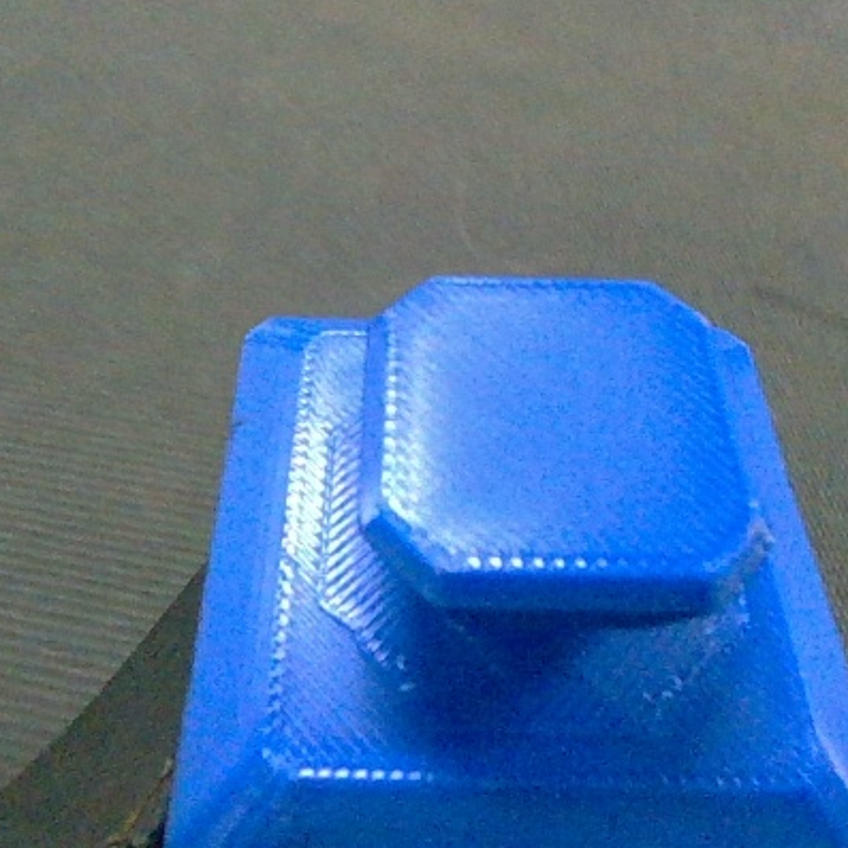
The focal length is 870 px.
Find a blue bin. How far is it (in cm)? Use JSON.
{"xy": [432, 644], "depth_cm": 5.8}
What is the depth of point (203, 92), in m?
0.29
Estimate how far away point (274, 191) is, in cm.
25.5
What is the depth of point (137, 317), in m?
0.22
